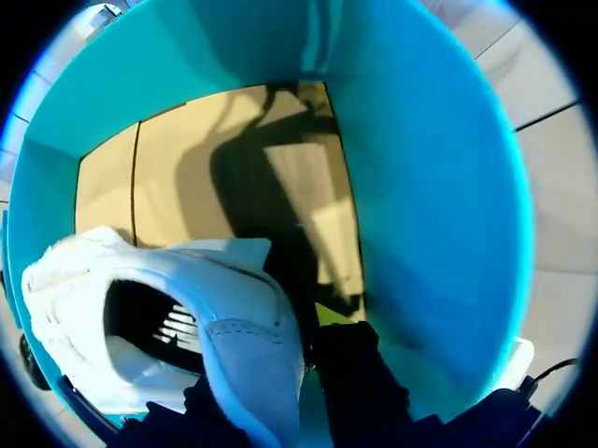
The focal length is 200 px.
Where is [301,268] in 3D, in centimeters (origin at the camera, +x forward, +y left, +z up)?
(15.6, -0.3, -3.2)

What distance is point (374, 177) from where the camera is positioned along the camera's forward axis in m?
0.118

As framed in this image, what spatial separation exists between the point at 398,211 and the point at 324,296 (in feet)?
0.307

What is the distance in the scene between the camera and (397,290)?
10.4 cm

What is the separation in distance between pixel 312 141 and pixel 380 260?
11.3 centimetres

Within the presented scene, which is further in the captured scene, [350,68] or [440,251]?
[350,68]

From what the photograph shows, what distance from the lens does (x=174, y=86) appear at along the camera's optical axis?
126mm

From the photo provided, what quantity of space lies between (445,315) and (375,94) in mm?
120

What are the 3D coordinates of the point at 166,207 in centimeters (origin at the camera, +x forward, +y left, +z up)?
(15.2, 11.9, 1.9)

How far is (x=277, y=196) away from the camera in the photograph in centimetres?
15.7

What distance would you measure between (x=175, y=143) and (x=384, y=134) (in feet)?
0.597

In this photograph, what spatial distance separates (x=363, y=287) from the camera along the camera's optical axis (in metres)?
0.158

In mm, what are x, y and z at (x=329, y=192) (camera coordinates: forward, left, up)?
(160, -26, 29)

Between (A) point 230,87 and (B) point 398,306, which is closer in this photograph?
(B) point 398,306

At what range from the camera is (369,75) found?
86 mm

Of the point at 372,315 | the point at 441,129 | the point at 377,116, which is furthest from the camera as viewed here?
the point at 372,315

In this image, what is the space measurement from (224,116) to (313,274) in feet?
0.546

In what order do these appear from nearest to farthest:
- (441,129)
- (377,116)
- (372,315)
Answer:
(441,129) < (377,116) < (372,315)

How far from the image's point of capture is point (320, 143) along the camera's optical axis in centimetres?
16.1

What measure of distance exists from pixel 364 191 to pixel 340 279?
0.073 metres

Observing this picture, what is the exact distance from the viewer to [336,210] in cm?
15.9

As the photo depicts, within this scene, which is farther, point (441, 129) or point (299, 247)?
point (299, 247)

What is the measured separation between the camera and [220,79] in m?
0.139
